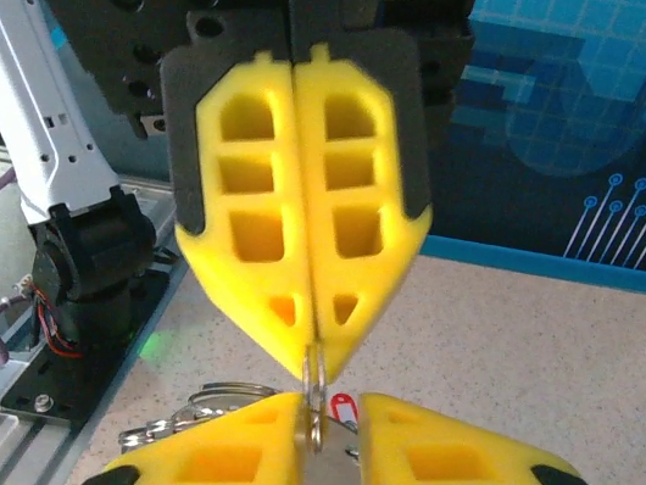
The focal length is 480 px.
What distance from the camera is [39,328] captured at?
45.7 centimetres

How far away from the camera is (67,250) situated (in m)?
0.355

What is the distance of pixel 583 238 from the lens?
2.322 ft

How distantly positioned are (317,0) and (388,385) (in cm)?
41.3

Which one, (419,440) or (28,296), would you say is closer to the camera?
(419,440)

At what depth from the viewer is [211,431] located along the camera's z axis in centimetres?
7.4

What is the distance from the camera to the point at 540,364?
51.4cm

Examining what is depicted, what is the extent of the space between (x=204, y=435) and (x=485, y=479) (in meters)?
0.041

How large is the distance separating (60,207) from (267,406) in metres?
0.333

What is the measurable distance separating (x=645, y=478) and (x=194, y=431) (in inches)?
19.27

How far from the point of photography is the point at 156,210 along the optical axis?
2.172ft

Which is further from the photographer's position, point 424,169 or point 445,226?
point 445,226

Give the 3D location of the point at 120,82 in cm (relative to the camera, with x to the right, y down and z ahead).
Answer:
(-5.2, -4.1, 12.3)

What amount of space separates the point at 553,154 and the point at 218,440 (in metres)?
0.678

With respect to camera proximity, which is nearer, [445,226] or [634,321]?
[634,321]

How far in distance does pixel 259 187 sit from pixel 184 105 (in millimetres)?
22

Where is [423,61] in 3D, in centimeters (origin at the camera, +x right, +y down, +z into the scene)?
(2.8, -5.0, 13.1)

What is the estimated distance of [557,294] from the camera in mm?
628

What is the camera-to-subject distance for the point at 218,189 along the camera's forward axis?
0.092 m

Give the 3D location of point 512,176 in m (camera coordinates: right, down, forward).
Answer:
(0.267, -0.093, 0.667)

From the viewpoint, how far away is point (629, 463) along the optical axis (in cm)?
42.4

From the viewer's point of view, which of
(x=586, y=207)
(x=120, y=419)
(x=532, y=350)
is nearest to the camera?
(x=120, y=419)

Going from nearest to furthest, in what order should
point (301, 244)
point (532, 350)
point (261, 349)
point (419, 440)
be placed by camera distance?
point (419, 440)
point (301, 244)
point (261, 349)
point (532, 350)
